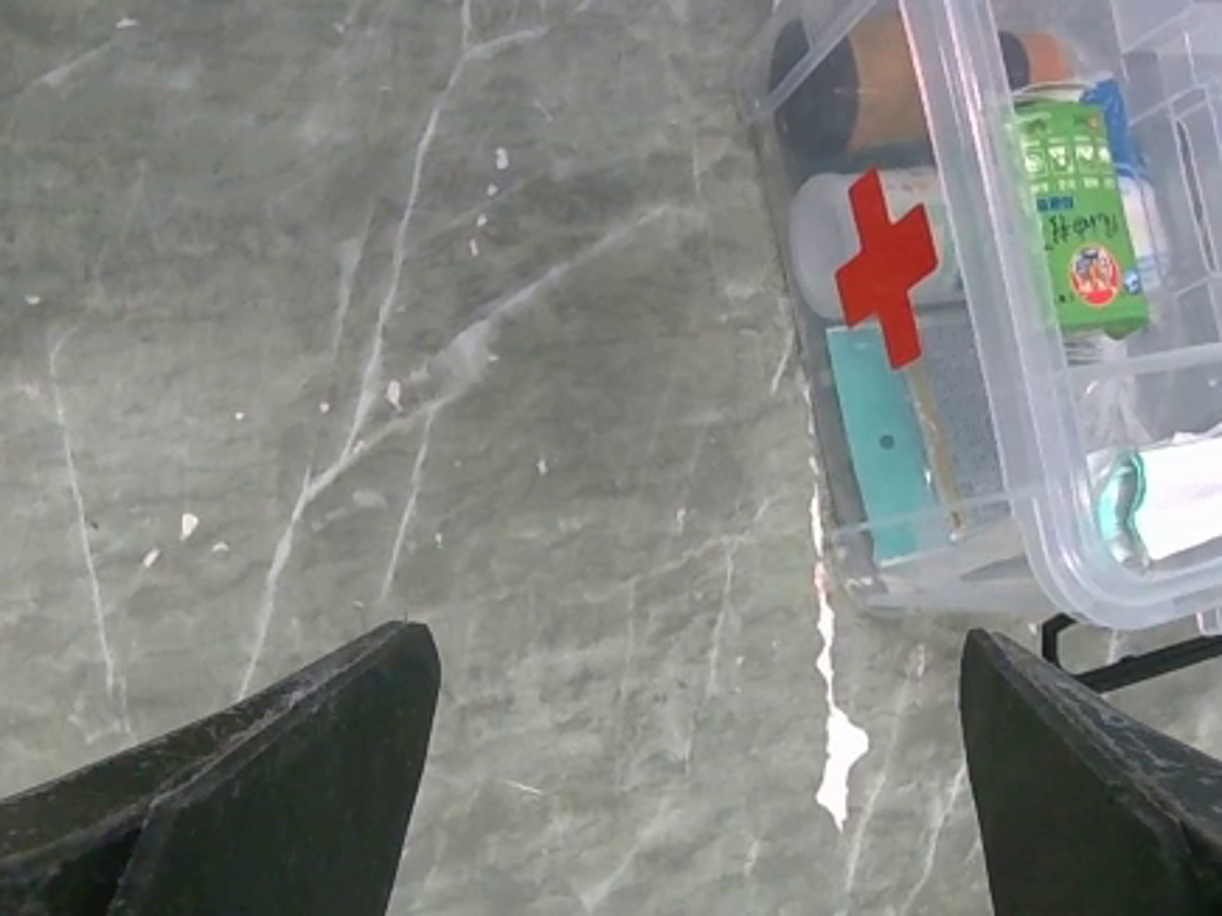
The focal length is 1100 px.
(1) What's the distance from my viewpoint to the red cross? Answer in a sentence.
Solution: By my estimate, the red cross is 12.9 inches from the camera.
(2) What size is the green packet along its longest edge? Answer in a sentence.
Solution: The true length of the green packet, not its pixel size, is 2.3 inches.
